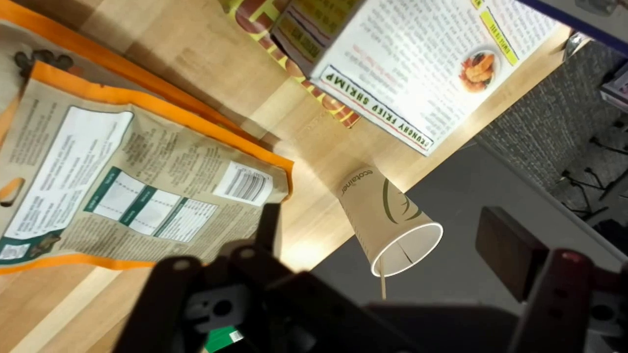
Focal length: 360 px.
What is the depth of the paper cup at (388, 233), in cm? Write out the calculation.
Actual size ≈ 12.8 cm
Opposite edges: (338, 189), (419, 260)
Size in pixels = √((419 - 338)² + (260 - 189)²) = 108 px
Distance = focal length × actual size / size in pixels = 360 × 12.8 / 108 = 42.7 cm
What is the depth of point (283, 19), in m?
0.201
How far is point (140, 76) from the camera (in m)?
0.240
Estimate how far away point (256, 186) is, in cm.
30.1
